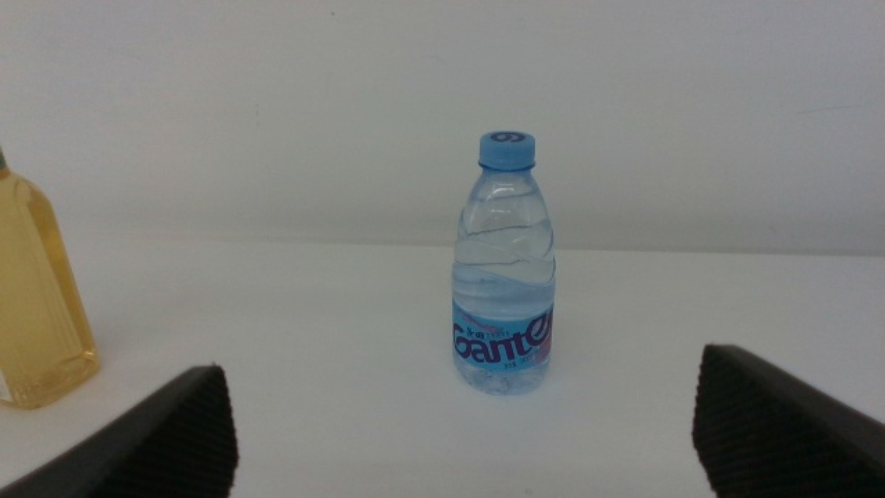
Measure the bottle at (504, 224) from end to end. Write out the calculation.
True size ≈ 16.0 cm
Edge pixels: (504, 132), (504, 393)
Apparent size = 393 - 132 = 261 px
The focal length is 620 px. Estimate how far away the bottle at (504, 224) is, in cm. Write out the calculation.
Depth = focal length · true size / apparent size = 620 · 16.0 / 261 = 38.0 cm
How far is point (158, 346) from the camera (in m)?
0.46
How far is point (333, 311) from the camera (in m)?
0.50
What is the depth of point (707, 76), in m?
0.57
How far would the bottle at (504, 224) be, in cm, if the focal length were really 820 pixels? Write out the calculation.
Depth = focal length · true size / apparent size = 820 · 16.0 / 261 = 50.3 cm
